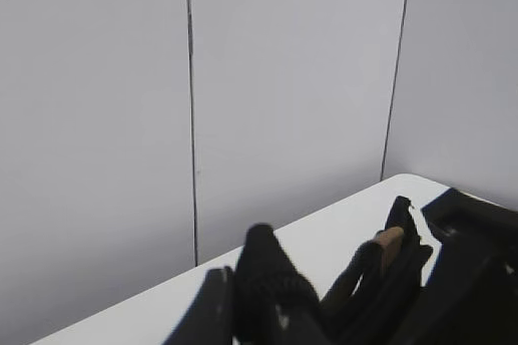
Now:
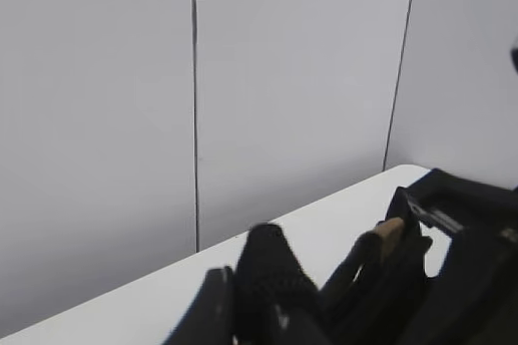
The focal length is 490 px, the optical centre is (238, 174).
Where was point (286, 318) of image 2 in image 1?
on the gripper
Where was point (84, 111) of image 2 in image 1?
[81, 126]
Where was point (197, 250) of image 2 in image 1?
[196, 264]
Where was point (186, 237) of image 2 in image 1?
[185, 252]
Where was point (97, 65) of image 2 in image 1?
[94, 79]
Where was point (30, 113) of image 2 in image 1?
[26, 128]
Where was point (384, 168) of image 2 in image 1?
[382, 178]
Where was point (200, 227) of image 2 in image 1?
[199, 243]
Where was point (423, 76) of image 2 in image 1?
[419, 85]
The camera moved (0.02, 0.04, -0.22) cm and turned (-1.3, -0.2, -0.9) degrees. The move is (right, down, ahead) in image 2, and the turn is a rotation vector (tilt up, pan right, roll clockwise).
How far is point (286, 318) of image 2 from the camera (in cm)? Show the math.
Same point in image 1: it moves with the camera, so can't triangulate
Depth by eye ≈ 9.1 cm
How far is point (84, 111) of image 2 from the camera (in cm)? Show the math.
Same point in image 1: (81, 126)
Lens distortion: small
Without the rotation = (81, 126) rotated by (1.3, 0.2, 0.9) degrees = (83, 112)
Disparity in x = 83 - 84 = -1 px, too small to triangulate
Depth by eye ≈ 54.4 cm
